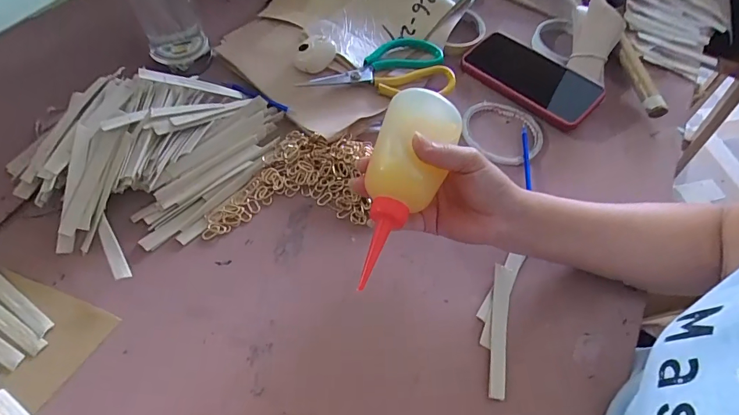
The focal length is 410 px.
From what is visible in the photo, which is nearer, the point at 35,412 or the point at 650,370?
the point at 650,370

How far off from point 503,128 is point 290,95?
0.252 m

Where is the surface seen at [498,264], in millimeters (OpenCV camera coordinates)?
(122, 54, 391)

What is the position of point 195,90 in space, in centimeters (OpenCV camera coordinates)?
(-19.0, -12.7, 44.9)

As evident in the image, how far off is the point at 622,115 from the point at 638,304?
0.254 m

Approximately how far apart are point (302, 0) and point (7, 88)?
350mm

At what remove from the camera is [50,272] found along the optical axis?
1.216 feet

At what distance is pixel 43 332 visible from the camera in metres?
0.344

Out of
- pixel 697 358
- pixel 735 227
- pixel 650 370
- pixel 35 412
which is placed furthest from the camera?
pixel 735 227

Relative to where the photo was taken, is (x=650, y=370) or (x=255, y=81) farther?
(x=255, y=81)

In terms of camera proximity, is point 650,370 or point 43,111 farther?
point 43,111

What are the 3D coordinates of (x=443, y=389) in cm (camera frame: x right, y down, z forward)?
(6.1, 15.0, 33.9)

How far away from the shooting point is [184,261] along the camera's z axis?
0.381 m

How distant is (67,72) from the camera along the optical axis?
1.459 feet

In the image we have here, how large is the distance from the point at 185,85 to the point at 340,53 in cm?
18.3

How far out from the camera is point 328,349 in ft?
1.142

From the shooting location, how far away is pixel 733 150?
1.354 m

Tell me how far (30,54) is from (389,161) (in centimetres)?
39.5

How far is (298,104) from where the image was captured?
18.51 inches

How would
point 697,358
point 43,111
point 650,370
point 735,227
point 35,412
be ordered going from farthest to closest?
1. point 43,111
2. point 735,227
3. point 35,412
4. point 650,370
5. point 697,358

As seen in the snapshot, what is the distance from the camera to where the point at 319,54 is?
0.492 meters

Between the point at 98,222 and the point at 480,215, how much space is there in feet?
1.136

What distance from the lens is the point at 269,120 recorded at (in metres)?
0.457
